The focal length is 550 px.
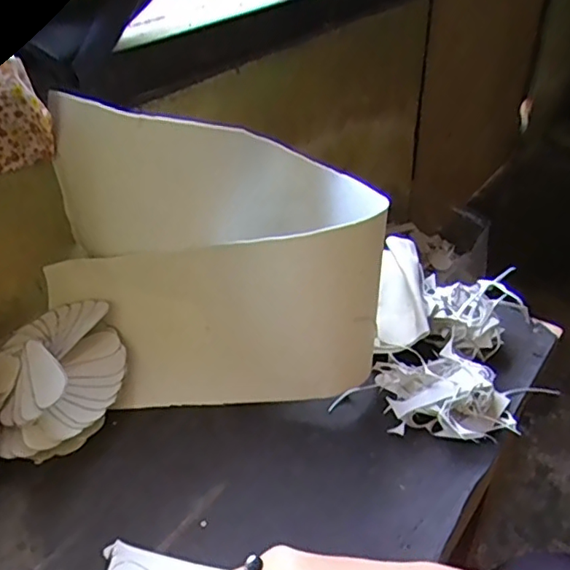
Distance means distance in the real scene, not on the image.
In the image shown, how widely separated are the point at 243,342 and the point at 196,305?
0.178 feet

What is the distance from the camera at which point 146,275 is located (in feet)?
1.677

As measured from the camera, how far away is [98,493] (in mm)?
435

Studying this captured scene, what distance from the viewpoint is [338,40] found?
839 mm

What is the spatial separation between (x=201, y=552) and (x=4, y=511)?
0.161 meters

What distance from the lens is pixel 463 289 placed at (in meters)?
0.552

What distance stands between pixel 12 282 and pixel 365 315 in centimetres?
35.2

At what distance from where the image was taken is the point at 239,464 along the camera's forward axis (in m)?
0.447

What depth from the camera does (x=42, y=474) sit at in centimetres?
45.1

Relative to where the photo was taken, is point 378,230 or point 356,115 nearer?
point 378,230

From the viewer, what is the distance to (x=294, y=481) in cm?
43.4

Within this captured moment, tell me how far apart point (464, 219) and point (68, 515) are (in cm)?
81.1

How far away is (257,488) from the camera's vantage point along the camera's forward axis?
430mm

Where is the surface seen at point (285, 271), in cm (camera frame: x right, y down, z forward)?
(0.0, -1.1, 47.2)

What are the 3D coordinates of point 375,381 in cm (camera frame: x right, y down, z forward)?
(8.3, 8.8, 50.4)

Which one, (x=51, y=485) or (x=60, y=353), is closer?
(x=51, y=485)

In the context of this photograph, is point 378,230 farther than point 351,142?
No

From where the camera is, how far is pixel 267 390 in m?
0.493

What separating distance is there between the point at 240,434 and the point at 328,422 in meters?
0.076

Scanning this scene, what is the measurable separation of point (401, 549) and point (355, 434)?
10.5cm

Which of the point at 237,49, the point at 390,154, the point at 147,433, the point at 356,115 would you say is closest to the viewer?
the point at 147,433

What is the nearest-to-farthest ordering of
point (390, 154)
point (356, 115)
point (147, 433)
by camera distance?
point (147, 433)
point (356, 115)
point (390, 154)

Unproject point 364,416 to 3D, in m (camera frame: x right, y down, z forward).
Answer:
(0.070, 0.115, 0.483)
